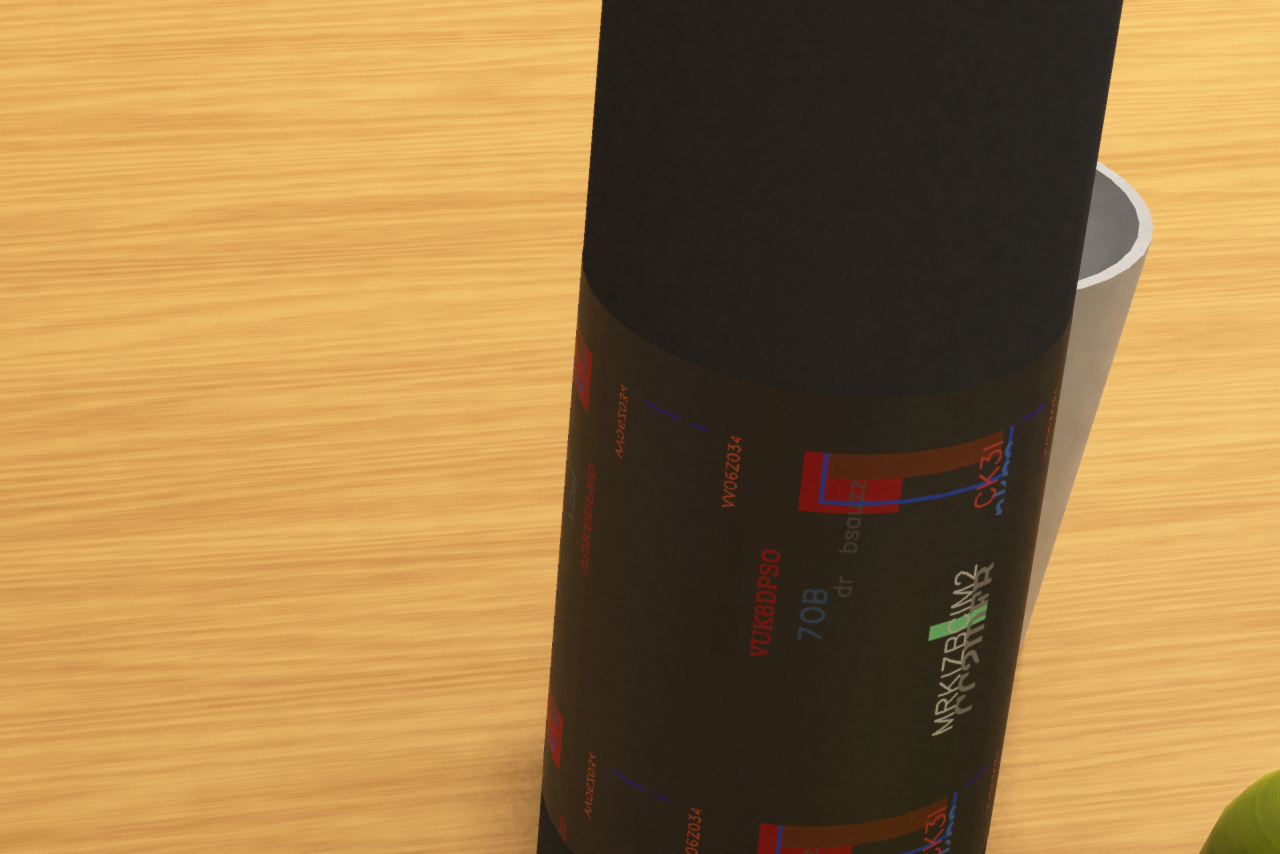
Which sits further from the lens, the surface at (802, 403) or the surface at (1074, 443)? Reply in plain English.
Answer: I think the surface at (1074, 443).
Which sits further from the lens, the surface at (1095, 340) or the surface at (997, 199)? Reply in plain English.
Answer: I think the surface at (1095, 340).
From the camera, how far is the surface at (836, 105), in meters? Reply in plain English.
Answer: I'd say 0.53m.
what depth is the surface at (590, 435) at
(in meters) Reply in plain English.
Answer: Approximately 0.59m.
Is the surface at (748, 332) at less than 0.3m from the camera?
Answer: no
